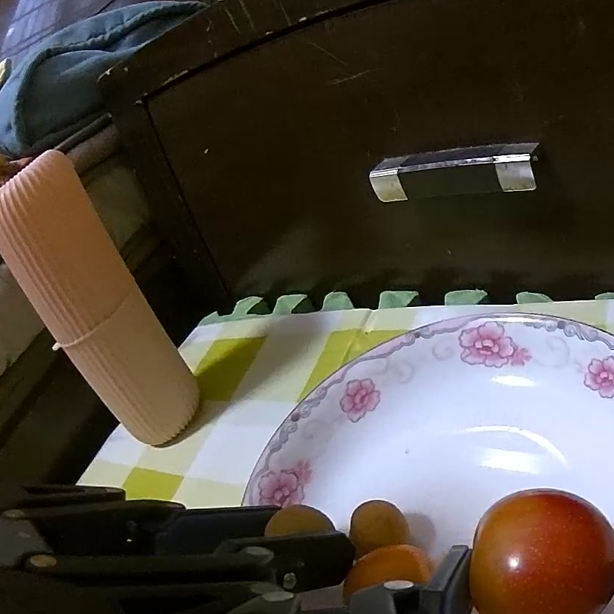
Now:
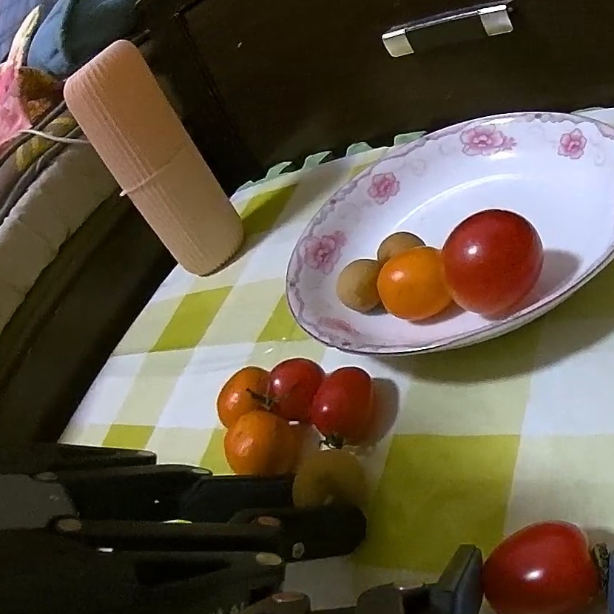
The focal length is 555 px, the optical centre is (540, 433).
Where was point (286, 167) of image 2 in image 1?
[256, 306]
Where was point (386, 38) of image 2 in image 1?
[375, 176]
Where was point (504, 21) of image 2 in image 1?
[525, 174]
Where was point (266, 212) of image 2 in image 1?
[228, 370]
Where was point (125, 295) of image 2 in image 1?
[74, 436]
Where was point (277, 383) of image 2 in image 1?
out of view
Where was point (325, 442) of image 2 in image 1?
out of view
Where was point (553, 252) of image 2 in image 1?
hidden
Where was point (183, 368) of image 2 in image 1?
hidden
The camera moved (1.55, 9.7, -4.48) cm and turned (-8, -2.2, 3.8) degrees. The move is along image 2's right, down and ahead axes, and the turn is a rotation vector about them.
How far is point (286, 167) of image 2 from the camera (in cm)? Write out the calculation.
Match in image 1: (256, 306)
Lens distortion: too large to triangulate
Depth ≈ 40.4 cm
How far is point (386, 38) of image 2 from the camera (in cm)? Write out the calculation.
Match in image 1: (375, 176)
Lens distortion: too large to triangulate
Depth ≈ 28.6 cm
